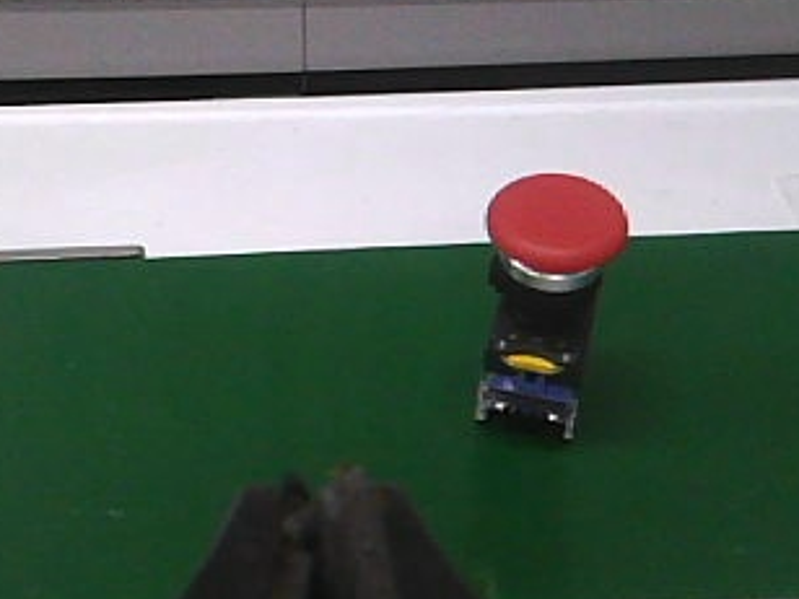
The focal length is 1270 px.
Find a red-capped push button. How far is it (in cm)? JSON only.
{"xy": [559, 224], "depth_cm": 34.7}
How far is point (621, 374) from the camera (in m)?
0.401
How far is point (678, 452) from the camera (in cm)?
37.8
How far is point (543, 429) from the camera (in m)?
0.381
